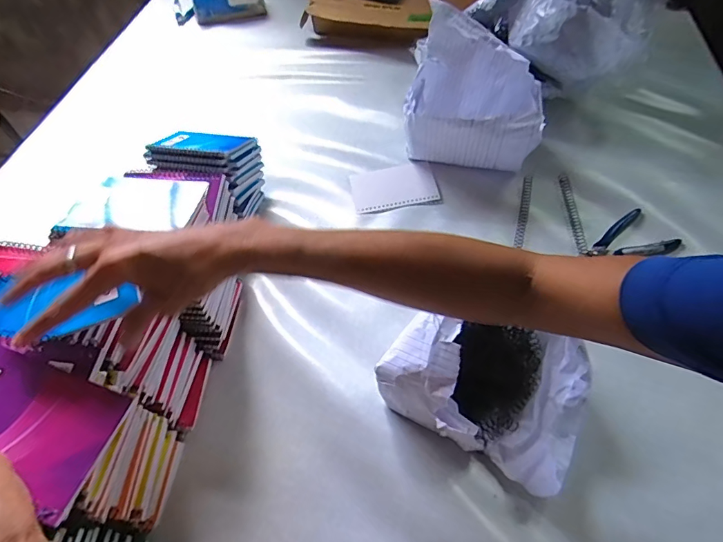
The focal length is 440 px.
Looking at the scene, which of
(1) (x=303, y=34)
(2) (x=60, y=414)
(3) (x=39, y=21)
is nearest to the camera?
(2) (x=60, y=414)

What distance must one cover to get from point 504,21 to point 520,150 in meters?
0.245

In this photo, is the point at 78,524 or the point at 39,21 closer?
the point at 78,524

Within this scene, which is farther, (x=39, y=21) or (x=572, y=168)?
(x=39, y=21)

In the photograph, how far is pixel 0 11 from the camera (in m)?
1.752

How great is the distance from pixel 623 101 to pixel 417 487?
2.403 ft

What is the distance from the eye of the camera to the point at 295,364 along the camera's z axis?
53.2cm

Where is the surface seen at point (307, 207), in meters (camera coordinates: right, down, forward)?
(-0.083, -0.099, 0.681)

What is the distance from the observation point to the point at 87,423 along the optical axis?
0.954 feet

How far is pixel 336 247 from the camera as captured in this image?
31.9 centimetres

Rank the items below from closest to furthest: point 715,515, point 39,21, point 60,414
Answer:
point 60,414 < point 715,515 < point 39,21

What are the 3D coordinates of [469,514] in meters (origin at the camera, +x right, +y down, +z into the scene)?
(0.103, 0.233, 0.432)

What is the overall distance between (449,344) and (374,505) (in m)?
0.181

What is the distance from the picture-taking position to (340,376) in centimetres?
52.1

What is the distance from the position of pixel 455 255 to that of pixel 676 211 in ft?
1.656

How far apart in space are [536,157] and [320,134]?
365mm

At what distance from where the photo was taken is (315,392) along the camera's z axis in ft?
1.665

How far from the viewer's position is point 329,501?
44.9 cm

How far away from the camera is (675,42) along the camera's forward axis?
2.889ft

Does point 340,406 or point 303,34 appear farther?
point 303,34

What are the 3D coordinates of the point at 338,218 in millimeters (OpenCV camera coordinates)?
(-36, -80, 668)

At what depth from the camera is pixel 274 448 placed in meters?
0.485

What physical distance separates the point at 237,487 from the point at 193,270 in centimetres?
28.0
